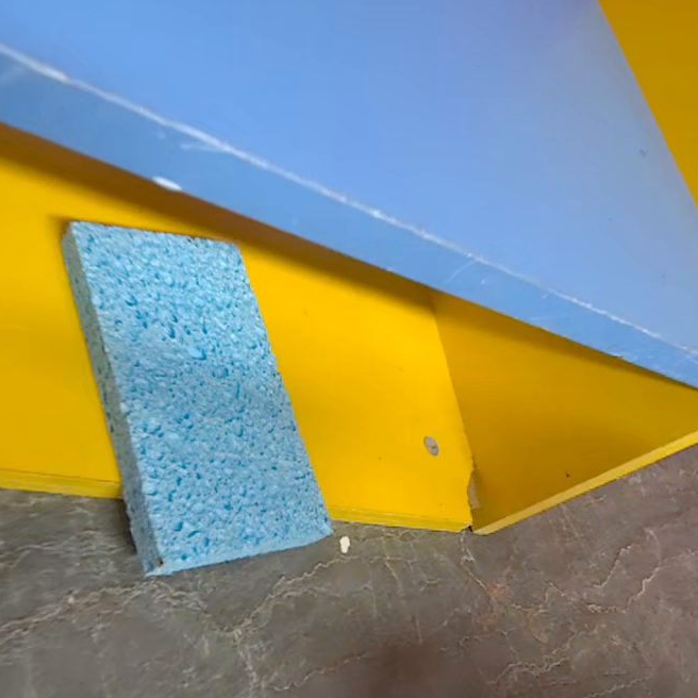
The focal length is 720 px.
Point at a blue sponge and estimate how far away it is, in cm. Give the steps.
Location: (214, 459)
Opposite edges: (159, 233), (238, 558)
Size in the image = sqrt((238 - 159)**2 + (558 - 233)**2) = 334 px
True size ~ 12.0 cm
Distance = focal length * true size / size in the image = 720 * 12.0 / 334 = 25.9 cm
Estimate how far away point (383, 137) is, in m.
0.156
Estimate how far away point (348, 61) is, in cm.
16.1
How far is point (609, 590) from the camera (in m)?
0.412
